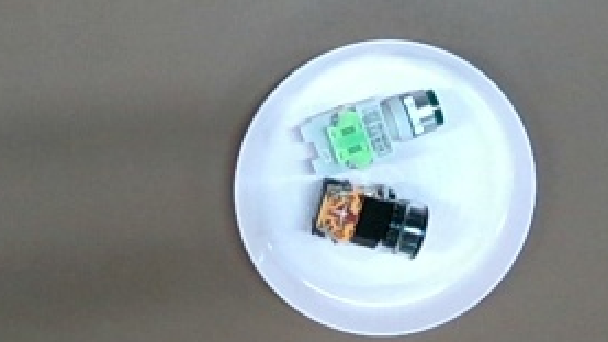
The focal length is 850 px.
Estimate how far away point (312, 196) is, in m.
0.530
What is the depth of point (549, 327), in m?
0.550
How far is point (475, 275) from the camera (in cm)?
53.5
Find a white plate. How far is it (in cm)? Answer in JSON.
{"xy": [468, 172], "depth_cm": 52.9}
